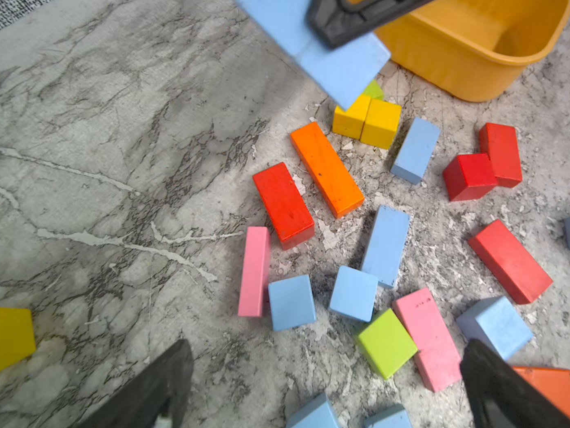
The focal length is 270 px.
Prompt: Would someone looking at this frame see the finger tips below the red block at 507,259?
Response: yep

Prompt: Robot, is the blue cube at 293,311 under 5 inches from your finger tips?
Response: yep

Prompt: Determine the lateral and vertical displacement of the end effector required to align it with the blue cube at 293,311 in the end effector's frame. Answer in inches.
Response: left 0.8 inches; down 2.3 inches

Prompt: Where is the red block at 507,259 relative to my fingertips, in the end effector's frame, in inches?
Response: right 5.8 inches; down 2.1 inches; forward 4.4 inches

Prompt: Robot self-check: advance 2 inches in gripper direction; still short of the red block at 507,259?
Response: yep

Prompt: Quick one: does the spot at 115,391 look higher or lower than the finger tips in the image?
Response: lower

